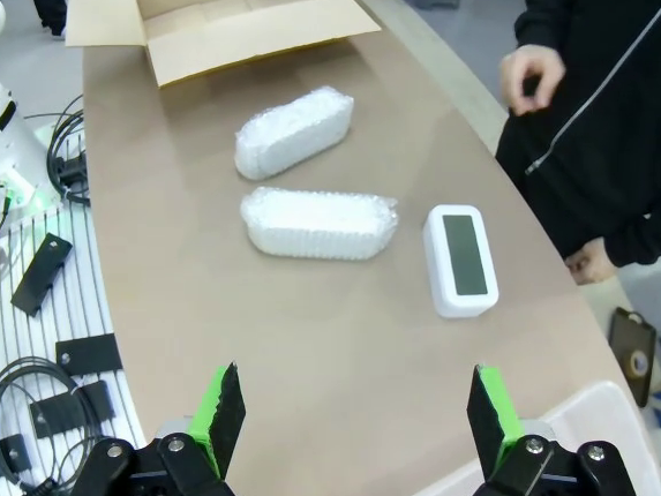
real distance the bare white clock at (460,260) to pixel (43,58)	264.0 cm.
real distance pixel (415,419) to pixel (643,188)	47.9 cm.
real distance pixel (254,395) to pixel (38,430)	39.5 cm.
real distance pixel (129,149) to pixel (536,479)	64.4 cm.
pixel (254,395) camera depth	43.8 cm.
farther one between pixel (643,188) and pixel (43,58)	Pixel (43,58).
